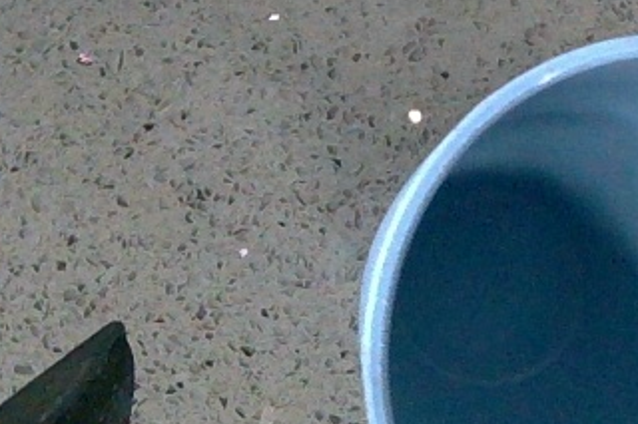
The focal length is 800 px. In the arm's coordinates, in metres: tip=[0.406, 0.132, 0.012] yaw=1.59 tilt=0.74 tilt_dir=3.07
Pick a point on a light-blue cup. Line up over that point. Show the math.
Light-blue cup: pixel (605, 269)
Spot straight below the gripper: (382, 354)
Gap right in the image ≈ 0.052 m
Gap up in the image ≈ 0.021 m
Image right, in the arm's axes = (cos(yaw), sin(yaw)) = (cos(1.59), sin(1.59)) = (-0.019, 1.000)
Image up, in the arm's axes = (-sin(yaw), cos(yaw)) = (-1.000, -0.019)
Move = gap right * image right + gap up * image up = 0.052 * (-0.019, 1.000) + 0.021 * (-1.000, -0.019) = (-0.022, 0.052) m
Goal = tip + move = (0.406, 0.132) + (-0.022, 0.052) = (0.384, 0.184) m
Length of the move = sqrt((-0.022)^2 + 0.052^2) = 0.056 m
Lined up already (within 0.02 m)? 0.056 >= 0.02, so no
